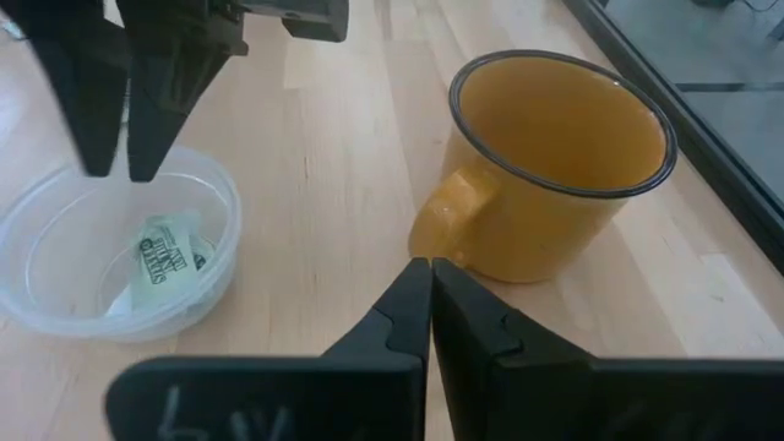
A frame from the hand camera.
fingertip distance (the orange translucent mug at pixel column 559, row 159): 0.19 m.
